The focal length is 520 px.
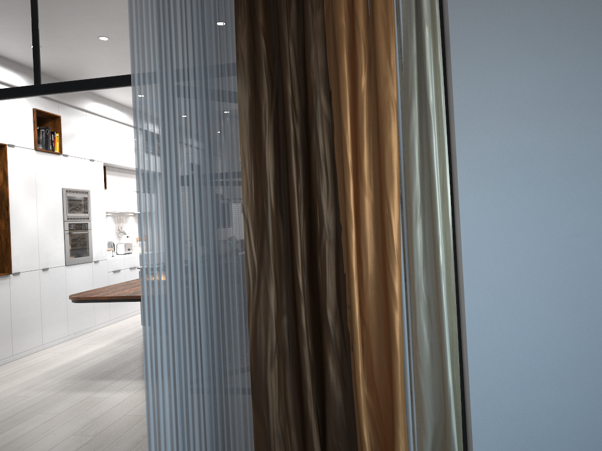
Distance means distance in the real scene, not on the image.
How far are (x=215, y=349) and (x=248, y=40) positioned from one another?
1.30 meters

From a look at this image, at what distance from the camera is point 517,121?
6.76ft

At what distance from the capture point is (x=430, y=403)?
2.03m

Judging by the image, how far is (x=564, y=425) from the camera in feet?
6.63

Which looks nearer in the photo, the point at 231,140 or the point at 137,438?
the point at 231,140

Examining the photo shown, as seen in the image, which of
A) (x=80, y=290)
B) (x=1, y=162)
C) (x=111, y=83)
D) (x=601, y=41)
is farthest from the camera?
(x=80, y=290)

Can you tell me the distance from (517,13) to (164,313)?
1.92 meters

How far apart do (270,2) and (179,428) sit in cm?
184

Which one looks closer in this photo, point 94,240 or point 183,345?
point 183,345

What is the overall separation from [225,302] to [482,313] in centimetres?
105

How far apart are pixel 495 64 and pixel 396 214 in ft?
2.38

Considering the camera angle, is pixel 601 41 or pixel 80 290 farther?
pixel 80 290

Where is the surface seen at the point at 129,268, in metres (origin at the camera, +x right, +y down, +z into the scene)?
(-2.72, 0.89, 8.24)

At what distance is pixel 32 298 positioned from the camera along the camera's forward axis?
6061 millimetres

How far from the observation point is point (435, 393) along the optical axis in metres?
2.02

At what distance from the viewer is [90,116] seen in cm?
743

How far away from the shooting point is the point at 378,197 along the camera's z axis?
208 centimetres

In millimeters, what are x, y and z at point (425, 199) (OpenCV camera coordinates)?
(492, -49, 2054)

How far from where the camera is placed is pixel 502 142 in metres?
2.07

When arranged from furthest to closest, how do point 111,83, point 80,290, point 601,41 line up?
1. point 80,290
2. point 111,83
3. point 601,41

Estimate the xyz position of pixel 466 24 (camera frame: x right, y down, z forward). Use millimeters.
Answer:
(667, -754, 2099)

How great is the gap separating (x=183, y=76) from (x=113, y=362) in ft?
13.4

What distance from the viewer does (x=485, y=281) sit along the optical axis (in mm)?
2079
